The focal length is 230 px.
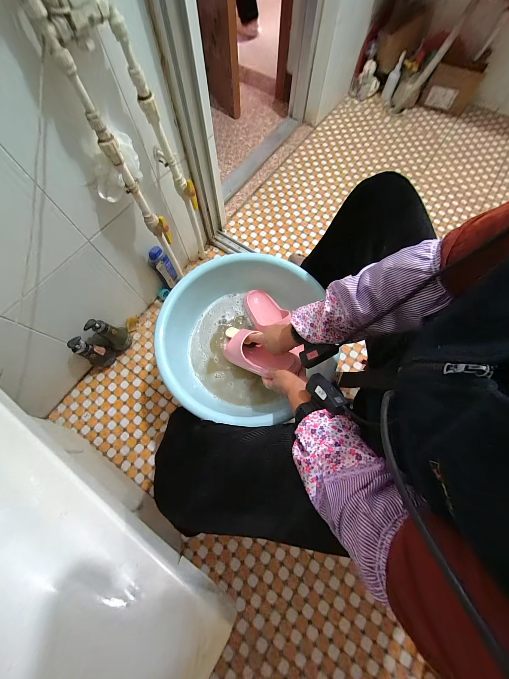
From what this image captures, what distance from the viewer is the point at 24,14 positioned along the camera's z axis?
30.2 centimetres

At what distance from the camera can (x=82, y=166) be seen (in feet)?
1.540

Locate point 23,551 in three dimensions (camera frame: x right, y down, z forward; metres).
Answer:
(-0.271, 0.249, 0.270)

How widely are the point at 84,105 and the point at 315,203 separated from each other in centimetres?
87.5

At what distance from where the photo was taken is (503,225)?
194mm

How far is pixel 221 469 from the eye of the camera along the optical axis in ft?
1.049

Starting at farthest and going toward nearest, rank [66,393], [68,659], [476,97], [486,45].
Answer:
[476,97] → [486,45] → [66,393] → [68,659]

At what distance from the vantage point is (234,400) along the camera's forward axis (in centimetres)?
62.1

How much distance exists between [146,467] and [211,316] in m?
0.512

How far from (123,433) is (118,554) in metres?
0.517

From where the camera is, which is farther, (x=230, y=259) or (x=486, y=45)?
(x=486, y=45)

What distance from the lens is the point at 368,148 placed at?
1085 mm

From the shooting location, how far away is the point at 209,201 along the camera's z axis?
86.2 cm

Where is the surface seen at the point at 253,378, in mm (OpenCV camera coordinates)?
(-2, 108, 636)

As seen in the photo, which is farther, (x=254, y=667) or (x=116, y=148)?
(x=254, y=667)

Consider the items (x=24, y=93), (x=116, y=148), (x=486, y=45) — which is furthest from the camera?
(x=486, y=45)

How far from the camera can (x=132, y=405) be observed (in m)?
0.774

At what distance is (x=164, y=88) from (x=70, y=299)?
23.87 inches

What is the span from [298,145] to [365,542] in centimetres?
142.9

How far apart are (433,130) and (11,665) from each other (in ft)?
6.172

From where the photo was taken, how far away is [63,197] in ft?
1.545

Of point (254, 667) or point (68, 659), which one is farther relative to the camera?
point (254, 667)

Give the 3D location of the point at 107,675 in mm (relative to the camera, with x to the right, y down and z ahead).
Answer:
(-158, 360, 246)
